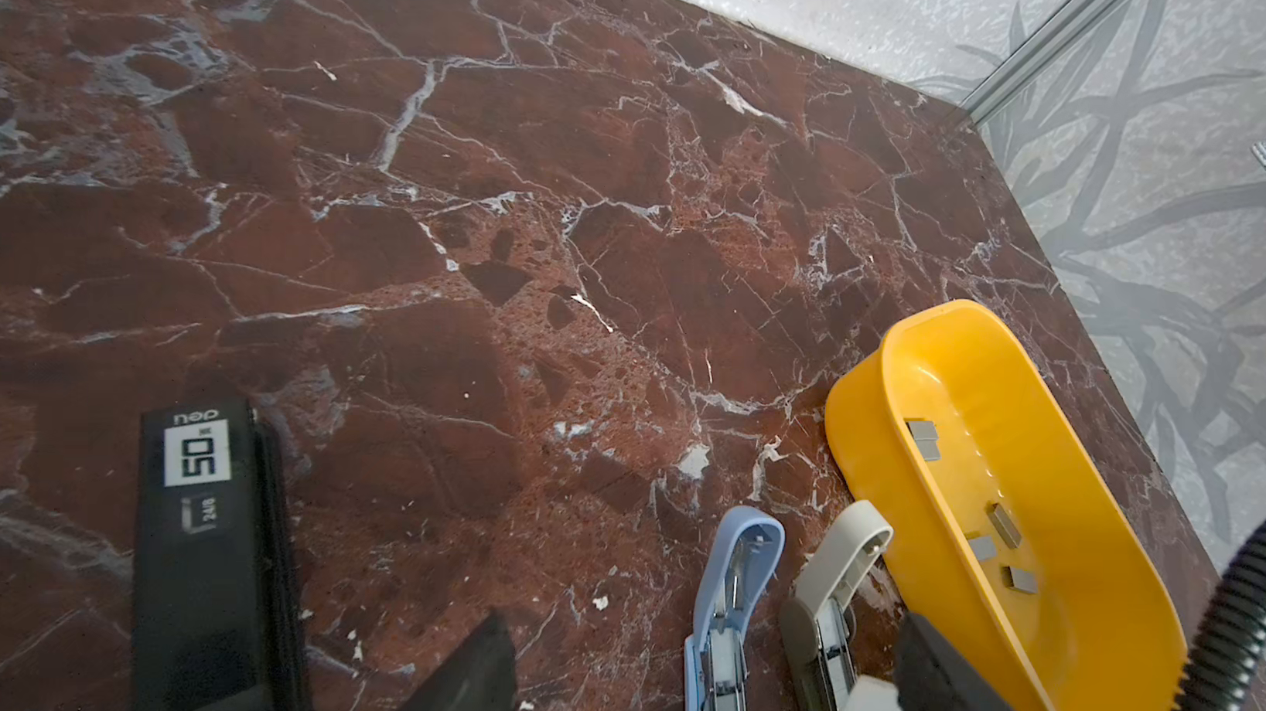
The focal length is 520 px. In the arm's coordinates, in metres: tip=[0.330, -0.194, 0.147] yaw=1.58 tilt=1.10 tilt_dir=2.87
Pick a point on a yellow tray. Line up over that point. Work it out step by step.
Yellow tray: pixel (856, 449)
Going straight down, the gripper lands at: (520, 674)
Gap right in the picture ~ 0.163 m
Gap up in the picture ~ 0.105 m
Picture right, in the arm's axes = (cos(yaw), sin(yaw)) = (cos(1.58), sin(1.58)) = (-0.009, 1.000)
Picture up, in the arm's axes = (-sin(yaw), cos(yaw)) = (-1.000, -0.009)
Move = gap right * picture right + gap up * picture up = 0.163 * (-0.009, 1.000) + 0.105 * (-1.000, -0.009) = (-0.106, 0.162) m
New position = tip + move = (0.330, -0.194) + (-0.106, 0.162) = (0.224, -0.032) m
Distance to move = sqrt((-0.106)**2 + 0.162**2) = 0.194 m
Lined up already (within 0.02 m)? 0.194 >= 0.02, so no
